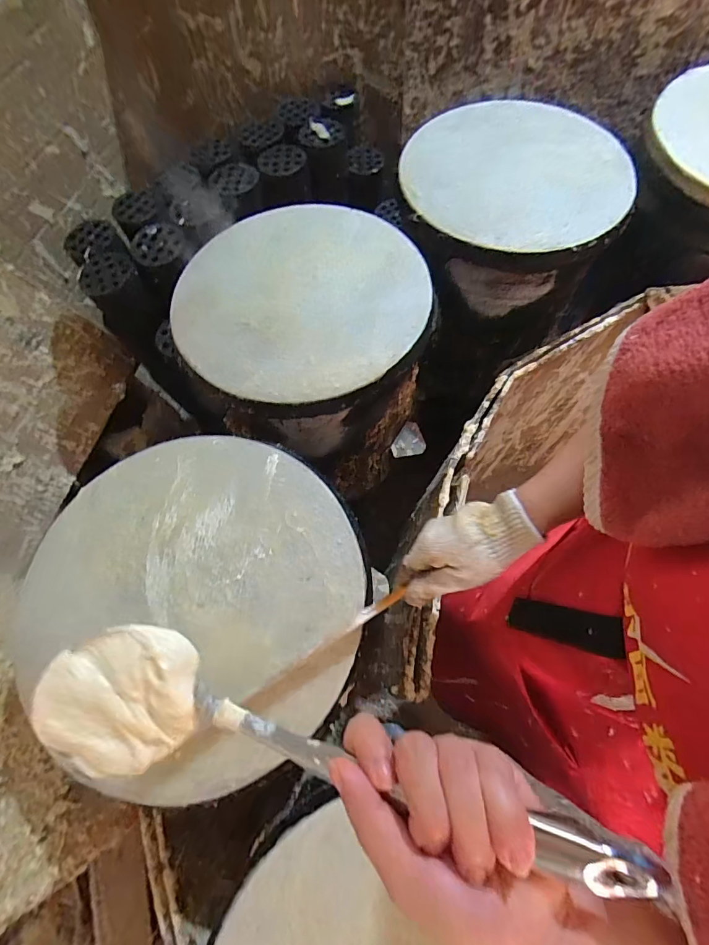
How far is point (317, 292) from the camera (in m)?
0.61
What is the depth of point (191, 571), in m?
0.46
